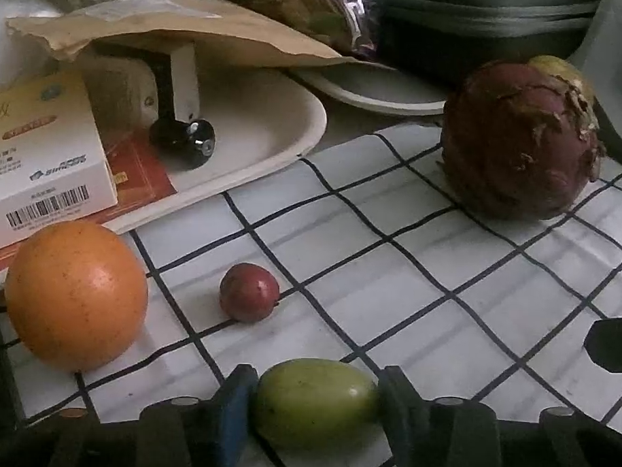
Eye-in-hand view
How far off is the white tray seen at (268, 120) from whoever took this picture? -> 10.9 inches
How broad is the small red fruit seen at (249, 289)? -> 0.9 inches
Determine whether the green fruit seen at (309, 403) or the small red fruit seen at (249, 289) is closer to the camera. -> the green fruit
